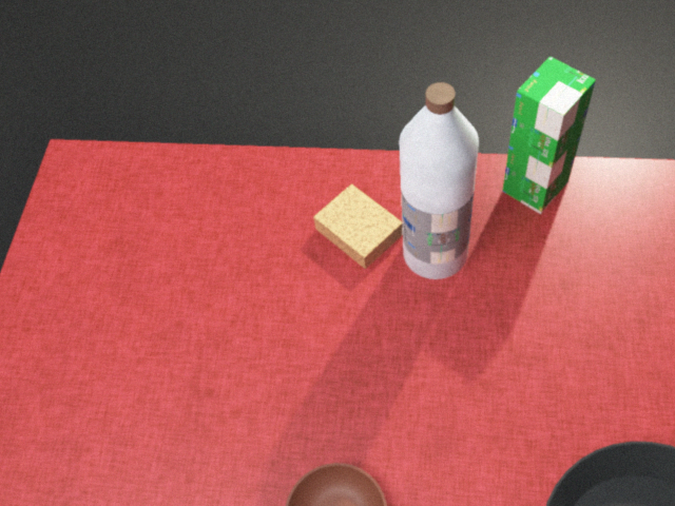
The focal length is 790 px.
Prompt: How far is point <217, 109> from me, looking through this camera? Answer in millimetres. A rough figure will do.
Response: 2120 mm.

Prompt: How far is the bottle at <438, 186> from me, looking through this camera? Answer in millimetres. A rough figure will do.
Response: 877 mm.

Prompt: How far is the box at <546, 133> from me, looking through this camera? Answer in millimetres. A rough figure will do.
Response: 962 mm.

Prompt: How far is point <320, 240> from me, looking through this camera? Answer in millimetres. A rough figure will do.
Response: 1103 mm.

